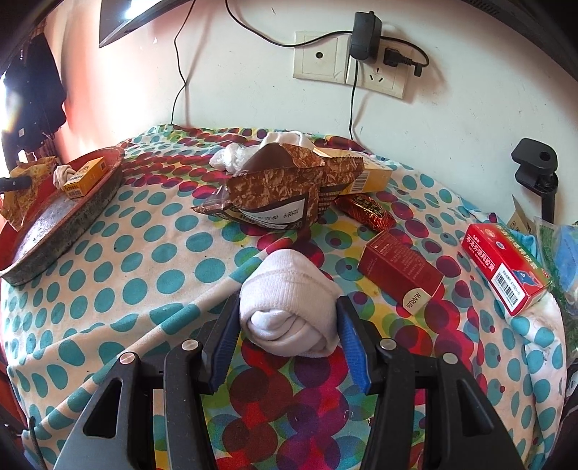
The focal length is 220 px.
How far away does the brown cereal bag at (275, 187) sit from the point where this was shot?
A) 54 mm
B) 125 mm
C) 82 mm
B

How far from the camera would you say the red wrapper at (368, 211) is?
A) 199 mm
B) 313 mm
A

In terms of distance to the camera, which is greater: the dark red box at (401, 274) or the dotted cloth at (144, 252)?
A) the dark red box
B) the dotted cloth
B

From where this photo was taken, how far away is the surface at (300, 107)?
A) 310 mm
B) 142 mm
A

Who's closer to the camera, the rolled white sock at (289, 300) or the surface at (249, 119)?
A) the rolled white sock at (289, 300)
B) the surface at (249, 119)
A

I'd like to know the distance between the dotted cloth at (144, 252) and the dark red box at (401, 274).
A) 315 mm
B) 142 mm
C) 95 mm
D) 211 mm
D

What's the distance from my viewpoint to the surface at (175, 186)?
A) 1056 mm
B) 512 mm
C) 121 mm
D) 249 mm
D

